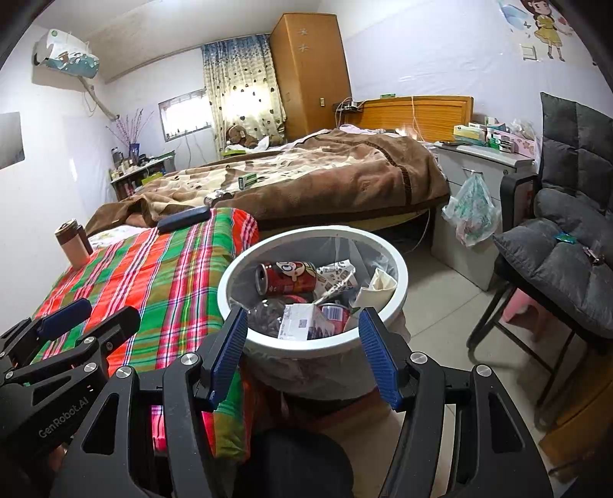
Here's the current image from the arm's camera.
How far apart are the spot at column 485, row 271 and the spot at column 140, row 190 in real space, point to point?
213 cm
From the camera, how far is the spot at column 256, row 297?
35 cm
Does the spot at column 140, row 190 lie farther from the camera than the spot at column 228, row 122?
no
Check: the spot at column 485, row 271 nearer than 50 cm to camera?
no
